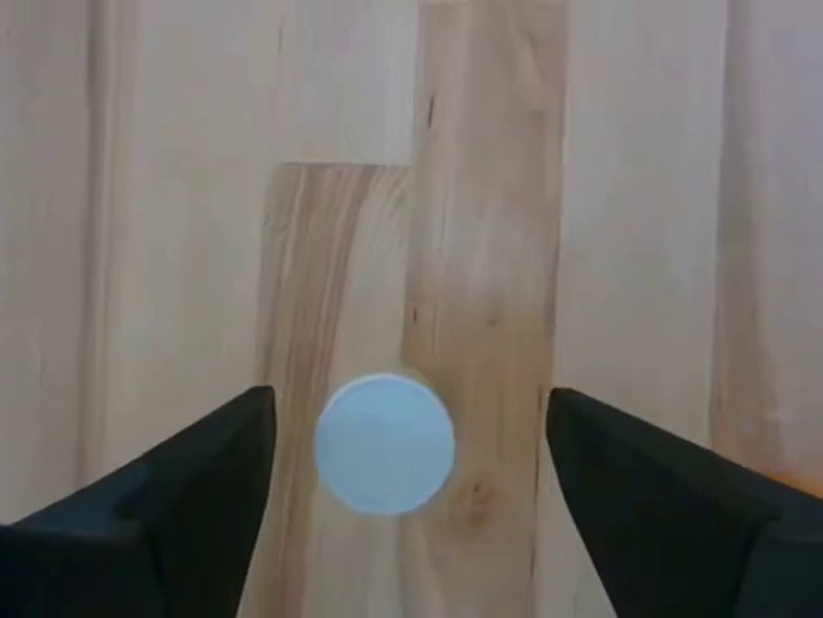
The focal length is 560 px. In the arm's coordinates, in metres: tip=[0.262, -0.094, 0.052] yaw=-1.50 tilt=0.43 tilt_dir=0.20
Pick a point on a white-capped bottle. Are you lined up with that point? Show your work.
White-capped bottle: at (384, 442)
Spot straight below the gripper: (414, 410)
Offset right in the image ≈ -0.005 m
Offset up in the image ≈ -0.005 m
Image right, in the arm's axes = (cos(yaw), sin(yaw)) = (cos(-1.50), sin(-1.50)) = (0.071, -0.997)
Image up, in the arm's axes = (-sin(yaw), cos(yaw)) = (0.997, 0.071)
Move = offset right * image right + offset up * image up = -0.005 * (0.071, -0.997) + (-0.005) * (0.997, 0.071) = (-0.005, 0.005) m
Target = tip + move = (0.262, -0.094) + (-0.005, 0.005) = (0.257, -0.089) m
Length of the move = sqrt((-0.005)^2 + 0.005^2) = 0.007 m
Lined up (within 0.02 m)? 0.007 < 0.02, so yes
